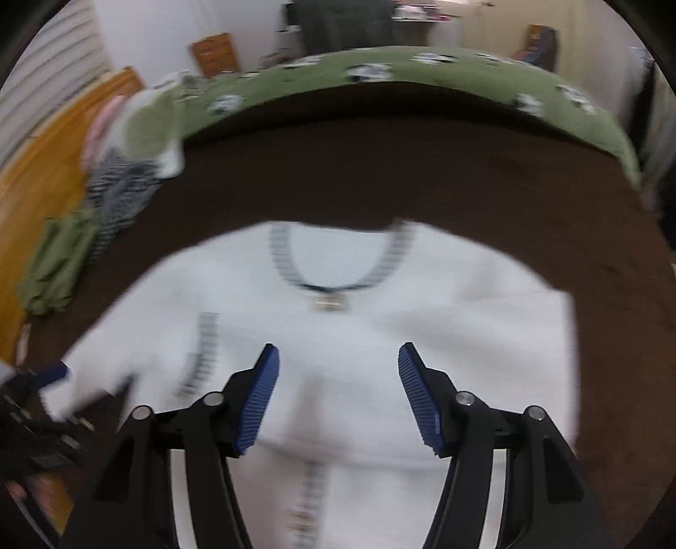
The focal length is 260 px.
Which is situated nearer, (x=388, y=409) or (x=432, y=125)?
(x=388, y=409)

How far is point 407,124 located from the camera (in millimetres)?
458

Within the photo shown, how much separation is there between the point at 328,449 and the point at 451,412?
0.446 ft

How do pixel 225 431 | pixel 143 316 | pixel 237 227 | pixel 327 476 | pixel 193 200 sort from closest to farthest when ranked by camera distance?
pixel 225 431, pixel 327 476, pixel 143 316, pixel 237 227, pixel 193 200

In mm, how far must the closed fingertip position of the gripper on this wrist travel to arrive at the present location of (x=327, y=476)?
124

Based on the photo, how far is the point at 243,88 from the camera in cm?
49.8

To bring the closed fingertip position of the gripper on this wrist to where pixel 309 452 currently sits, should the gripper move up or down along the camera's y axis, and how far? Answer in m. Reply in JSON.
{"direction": "down", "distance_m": 0.097}

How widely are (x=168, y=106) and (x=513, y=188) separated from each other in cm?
81.7

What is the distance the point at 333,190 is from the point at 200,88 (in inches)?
27.17

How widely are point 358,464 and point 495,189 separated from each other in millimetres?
398

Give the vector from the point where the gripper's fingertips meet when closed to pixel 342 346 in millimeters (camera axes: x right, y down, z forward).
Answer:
(3, 22, 100)

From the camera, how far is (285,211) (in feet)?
1.198

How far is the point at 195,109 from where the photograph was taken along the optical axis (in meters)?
0.530

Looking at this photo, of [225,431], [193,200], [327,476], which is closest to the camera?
[225,431]

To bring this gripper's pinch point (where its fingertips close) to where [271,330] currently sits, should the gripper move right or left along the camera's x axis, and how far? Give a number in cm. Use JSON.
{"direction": "left", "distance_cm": 6.6}

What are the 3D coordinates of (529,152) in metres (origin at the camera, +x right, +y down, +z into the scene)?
(0.384, -0.257, 0.368)

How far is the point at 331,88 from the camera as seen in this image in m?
0.430

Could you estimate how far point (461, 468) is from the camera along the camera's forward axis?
0.159 feet

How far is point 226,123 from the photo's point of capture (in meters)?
0.522

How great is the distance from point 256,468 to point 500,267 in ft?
1.015

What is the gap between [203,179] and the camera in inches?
18.79

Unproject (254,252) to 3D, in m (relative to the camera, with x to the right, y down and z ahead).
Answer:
(-0.103, -0.035, 0.312)

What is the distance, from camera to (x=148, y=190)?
49.4cm

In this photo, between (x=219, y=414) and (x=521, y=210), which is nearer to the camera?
(x=219, y=414)

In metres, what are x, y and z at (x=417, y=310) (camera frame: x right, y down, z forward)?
(0.078, 0.028, 0.243)

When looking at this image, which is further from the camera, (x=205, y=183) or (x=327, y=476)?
(x=205, y=183)

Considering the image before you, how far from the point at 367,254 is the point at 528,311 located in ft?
0.614
